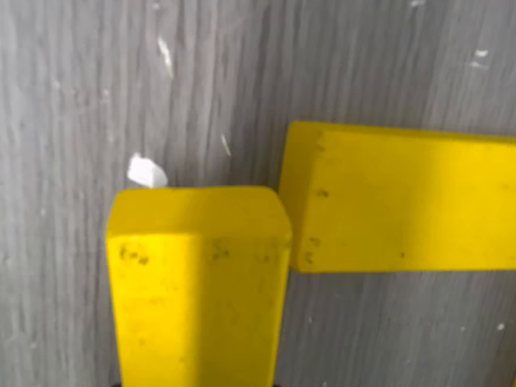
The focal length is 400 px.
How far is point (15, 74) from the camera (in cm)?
7.7
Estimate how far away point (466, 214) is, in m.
0.09
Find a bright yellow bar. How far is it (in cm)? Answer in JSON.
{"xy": [193, 373], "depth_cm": 7.2}
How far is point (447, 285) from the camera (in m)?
0.11
